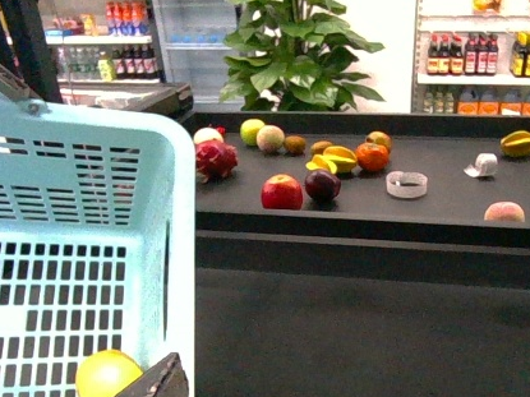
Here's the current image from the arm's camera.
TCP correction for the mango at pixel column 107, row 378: Left: 21.1 centimetres; down: 24.5 centimetres
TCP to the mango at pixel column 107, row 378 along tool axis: 24.7 centimetres
